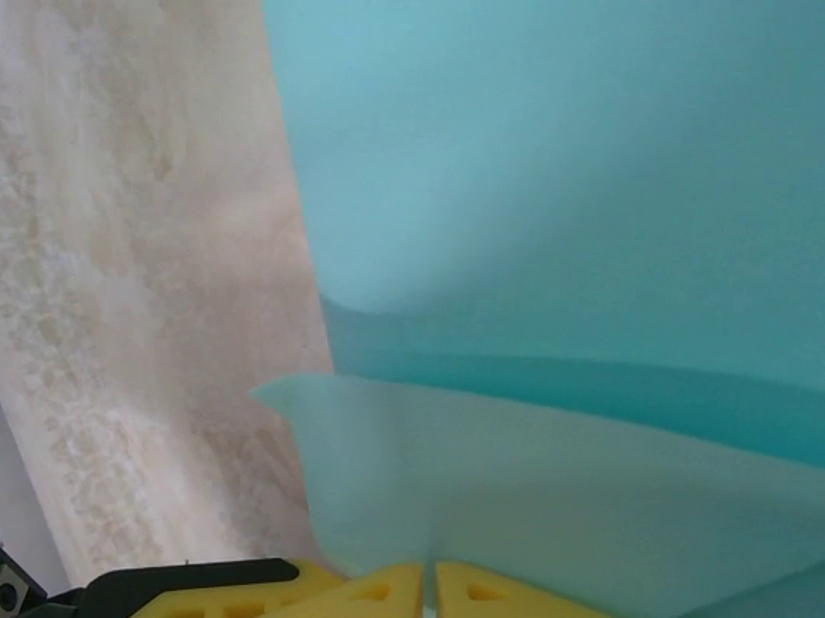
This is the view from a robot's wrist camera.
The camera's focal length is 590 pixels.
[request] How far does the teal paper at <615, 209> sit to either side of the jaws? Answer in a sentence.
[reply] The arm's lateral step to align the jaws with the teal paper at <615, 209> is 0.8 inches to the right.
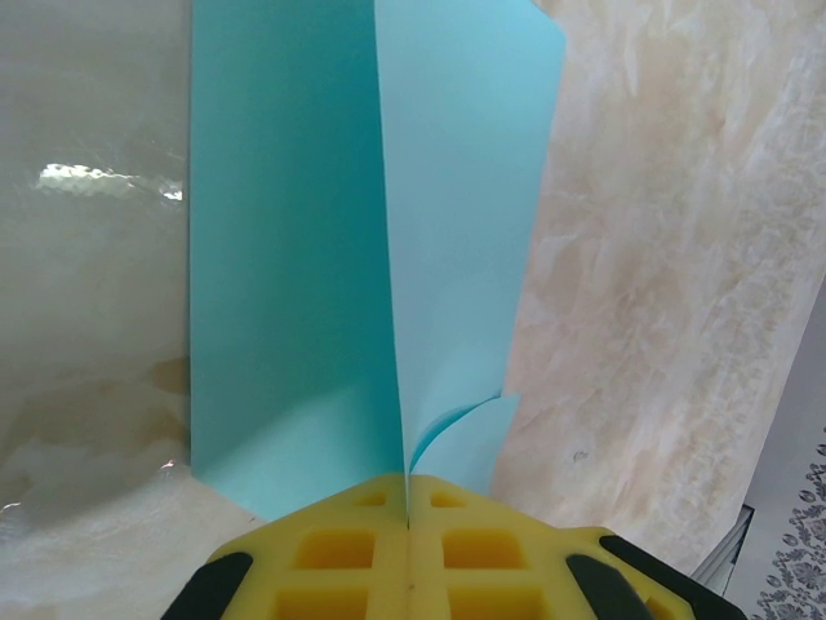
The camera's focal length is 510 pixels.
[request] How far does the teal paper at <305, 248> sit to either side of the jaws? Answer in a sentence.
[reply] The arm's lateral step to align the jaws with the teal paper at <305, 248> is 0.8 inches to the left.
